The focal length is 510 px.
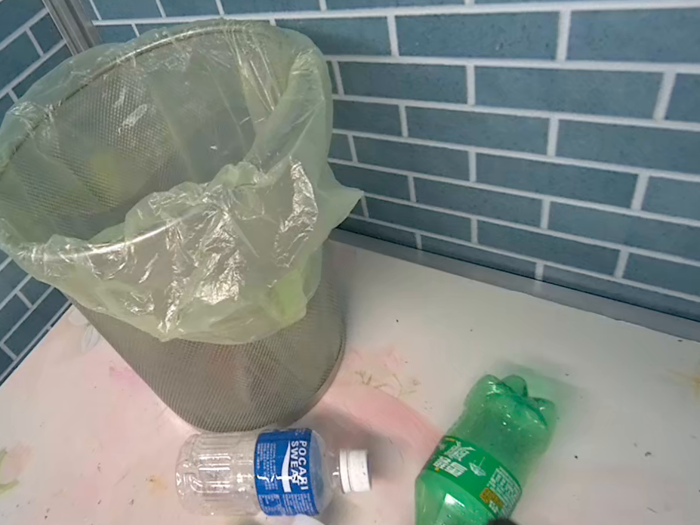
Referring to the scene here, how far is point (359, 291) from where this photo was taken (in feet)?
1.948

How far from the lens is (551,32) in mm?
408

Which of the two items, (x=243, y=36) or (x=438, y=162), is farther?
(x=438, y=162)

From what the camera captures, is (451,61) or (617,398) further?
(617,398)

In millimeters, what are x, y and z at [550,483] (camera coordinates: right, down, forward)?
(146, 160, 449)

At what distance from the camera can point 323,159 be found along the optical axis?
32.4cm

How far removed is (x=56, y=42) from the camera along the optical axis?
61.5 centimetres

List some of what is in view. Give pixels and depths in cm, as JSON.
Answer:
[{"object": "green bottle", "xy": [480, 474], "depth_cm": 39.6}]

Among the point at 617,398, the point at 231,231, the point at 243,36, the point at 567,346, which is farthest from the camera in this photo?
the point at 567,346

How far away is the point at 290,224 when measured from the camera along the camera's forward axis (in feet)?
0.921

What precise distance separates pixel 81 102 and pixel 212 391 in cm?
28.0

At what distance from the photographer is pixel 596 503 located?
43.6 cm

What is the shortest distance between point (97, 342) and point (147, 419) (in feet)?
0.482

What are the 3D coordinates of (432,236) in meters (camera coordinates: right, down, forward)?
(0.085, -0.028, 0.624)

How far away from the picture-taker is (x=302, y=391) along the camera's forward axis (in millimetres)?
488

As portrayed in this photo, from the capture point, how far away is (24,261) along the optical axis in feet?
0.917

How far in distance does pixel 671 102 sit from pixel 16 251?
0.445 meters

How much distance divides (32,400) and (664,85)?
26.48 inches
